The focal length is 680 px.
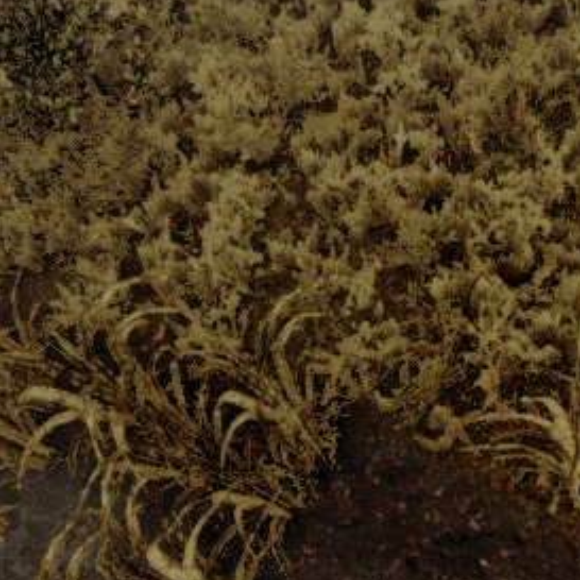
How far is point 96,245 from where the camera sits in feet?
18.2

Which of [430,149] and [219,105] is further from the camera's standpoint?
[219,105]

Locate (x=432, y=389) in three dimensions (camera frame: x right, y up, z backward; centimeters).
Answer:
(83, -56, -411)

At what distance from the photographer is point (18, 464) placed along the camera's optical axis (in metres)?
4.74

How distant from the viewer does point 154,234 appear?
566cm

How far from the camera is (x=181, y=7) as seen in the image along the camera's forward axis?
7.01 metres

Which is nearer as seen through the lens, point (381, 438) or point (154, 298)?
point (381, 438)

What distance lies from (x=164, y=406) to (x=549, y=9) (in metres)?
4.36

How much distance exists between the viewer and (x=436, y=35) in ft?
18.4

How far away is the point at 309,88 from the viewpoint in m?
5.73

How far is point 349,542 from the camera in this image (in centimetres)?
421

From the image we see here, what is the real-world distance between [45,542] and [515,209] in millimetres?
3786

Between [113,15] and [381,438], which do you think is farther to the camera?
[113,15]

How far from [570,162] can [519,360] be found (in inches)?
64.5

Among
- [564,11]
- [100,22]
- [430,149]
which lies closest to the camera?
[430,149]

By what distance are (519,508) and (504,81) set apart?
3.08 meters

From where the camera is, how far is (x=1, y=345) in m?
4.72

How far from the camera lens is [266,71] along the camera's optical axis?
558cm

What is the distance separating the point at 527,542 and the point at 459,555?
0.38m

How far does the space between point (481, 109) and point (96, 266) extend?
3.18 metres

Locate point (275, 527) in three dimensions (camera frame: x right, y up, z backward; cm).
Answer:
(-9, -129, -392)

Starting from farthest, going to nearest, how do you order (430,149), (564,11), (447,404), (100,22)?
(564,11)
(100,22)
(430,149)
(447,404)

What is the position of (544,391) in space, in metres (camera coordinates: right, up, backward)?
(1.54, -0.59, -4.27)
